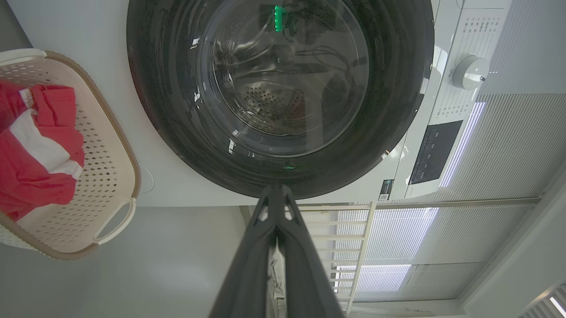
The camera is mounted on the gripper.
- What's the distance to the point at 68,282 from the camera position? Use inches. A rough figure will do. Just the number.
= 15
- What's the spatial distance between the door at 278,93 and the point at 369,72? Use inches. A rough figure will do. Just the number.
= 6
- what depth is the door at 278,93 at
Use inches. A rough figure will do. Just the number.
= 16
